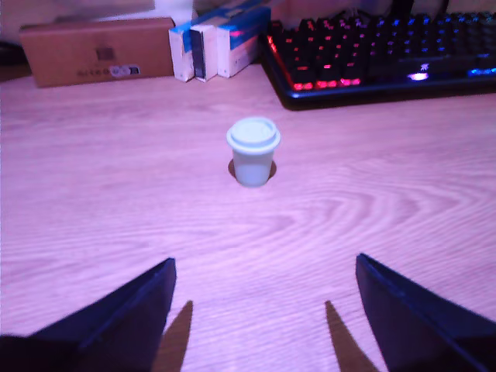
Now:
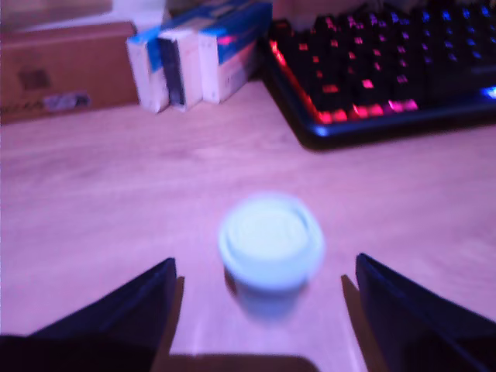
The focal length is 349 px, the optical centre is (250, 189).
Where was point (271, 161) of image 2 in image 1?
[262, 114]
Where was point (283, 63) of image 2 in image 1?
[274, 50]
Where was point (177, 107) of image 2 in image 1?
[199, 78]
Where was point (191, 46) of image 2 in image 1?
[211, 36]
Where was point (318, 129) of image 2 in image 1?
[293, 94]
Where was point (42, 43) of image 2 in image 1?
[113, 28]
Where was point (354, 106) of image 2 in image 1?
[318, 81]
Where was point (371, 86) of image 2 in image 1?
[329, 67]
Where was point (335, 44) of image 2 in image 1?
[311, 39]
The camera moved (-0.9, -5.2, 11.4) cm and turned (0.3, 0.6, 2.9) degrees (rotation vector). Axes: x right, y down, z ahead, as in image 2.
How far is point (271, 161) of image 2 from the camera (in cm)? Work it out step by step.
In image 1: (262, 114)
Lens distortion: small
Corrected for the turn = (262, 114) rotated by (-0.3, -0.6, -2.9) degrees = (255, 116)
Disparity in y = 116 - 161 = -45 px
Pixels from centre = 116 - 189 = -73 px
Depth = (focal length · move down - pixels from centre · move ahead) / disparity = (349 · (-5.2) - (-73) · 11.4) / (-45) = (-1814.8 - (-832.2)) / (-45) = -982.6 / (-45) = 21.8 cm
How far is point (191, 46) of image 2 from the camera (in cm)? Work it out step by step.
In image 1: (211, 36)
Lens distortion: small
Corrected for the turn = (211, 36) rotated by (-0.3, -0.6, -2.9) degrees = (200, 40)
Disparity in x = 200 - 191 = 9 px, too small to triangulate
Depth by eye ≈ 24.3 cm
